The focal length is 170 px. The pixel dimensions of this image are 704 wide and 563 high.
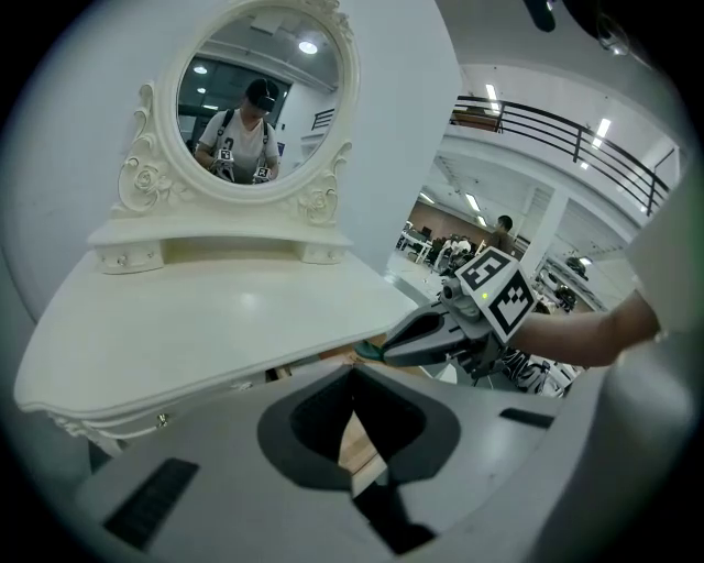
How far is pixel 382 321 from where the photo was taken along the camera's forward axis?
1.336 feet

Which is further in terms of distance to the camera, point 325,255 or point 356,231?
point 356,231

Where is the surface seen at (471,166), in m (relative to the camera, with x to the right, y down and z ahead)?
(2.371, -2.273, 2.417)

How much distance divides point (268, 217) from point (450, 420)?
0.57m

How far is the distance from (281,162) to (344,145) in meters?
0.21

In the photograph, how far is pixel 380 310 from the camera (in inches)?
17.54

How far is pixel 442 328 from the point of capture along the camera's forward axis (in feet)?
0.60

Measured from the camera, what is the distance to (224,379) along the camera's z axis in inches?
6.96

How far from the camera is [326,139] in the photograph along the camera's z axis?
0.43 metres

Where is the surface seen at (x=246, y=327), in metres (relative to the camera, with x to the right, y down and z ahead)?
(-0.177, 0.077, 0.256)

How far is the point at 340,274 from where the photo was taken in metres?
0.55

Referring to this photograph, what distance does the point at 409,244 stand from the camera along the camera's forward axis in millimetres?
5197

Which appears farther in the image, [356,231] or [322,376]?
[356,231]

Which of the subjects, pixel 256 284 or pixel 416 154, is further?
pixel 416 154

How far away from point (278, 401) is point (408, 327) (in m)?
0.20

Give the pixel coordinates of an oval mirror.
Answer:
(259,105)

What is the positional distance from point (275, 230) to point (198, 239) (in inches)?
8.46

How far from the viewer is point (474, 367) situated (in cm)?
17.6
